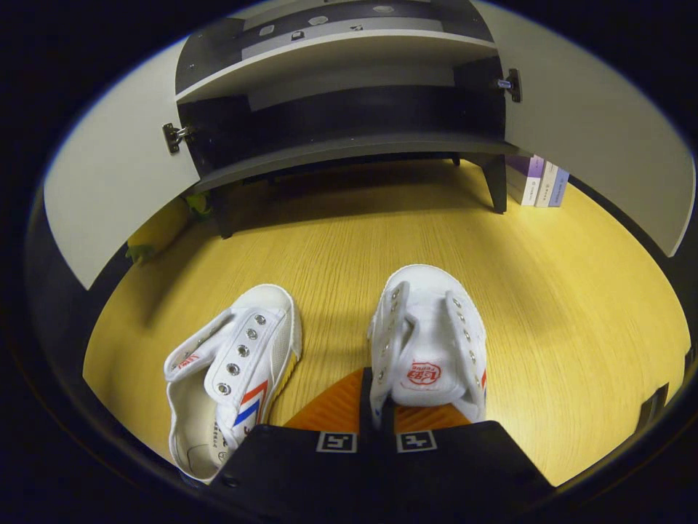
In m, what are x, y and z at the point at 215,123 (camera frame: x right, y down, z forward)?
(-0.263, -0.296, 0.314)

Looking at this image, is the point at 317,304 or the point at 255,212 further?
the point at 255,212

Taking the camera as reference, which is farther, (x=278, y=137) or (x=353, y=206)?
(x=278, y=137)

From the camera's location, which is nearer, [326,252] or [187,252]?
[326,252]

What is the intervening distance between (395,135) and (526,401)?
0.376 m

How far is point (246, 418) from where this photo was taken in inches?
4.17

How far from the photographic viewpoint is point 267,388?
13.8 cm

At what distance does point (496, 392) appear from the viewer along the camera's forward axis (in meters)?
0.126

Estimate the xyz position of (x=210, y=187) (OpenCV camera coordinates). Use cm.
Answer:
(-20.7, -12.4, 28.5)

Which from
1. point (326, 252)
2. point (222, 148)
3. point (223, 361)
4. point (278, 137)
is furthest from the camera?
point (278, 137)

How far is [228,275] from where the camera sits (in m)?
0.296

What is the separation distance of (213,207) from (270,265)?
7.10 inches

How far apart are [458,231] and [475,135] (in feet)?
0.552

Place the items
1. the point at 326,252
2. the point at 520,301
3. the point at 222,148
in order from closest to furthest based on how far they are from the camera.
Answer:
1. the point at 520,301
2. the point at 326,252
3. the point at 222,148

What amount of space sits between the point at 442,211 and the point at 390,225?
8.6 centimetres

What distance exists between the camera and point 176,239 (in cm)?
43.2

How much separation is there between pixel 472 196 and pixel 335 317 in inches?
12.56

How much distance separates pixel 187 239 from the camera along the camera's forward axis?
0.414 metres

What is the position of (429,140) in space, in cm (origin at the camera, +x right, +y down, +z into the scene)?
(9.0, -16.3, 22.9)

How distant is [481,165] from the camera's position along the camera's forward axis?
276mm

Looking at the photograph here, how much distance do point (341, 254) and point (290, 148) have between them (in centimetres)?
20.5

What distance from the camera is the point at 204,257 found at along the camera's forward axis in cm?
34.5

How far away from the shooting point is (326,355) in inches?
7.32
